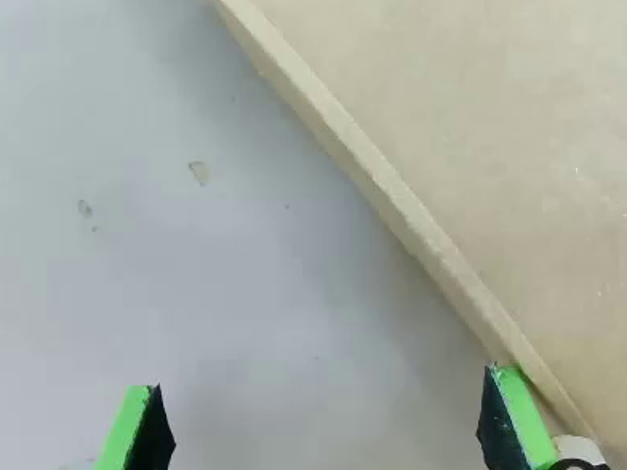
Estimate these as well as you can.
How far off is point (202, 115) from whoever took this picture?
26.1 cm

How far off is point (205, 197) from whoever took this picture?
25.8 cm

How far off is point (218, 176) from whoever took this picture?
25.8 cm

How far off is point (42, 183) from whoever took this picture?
27.0 cm

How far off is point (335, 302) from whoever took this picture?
24.6 cm

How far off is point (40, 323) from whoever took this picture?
26.3 cm

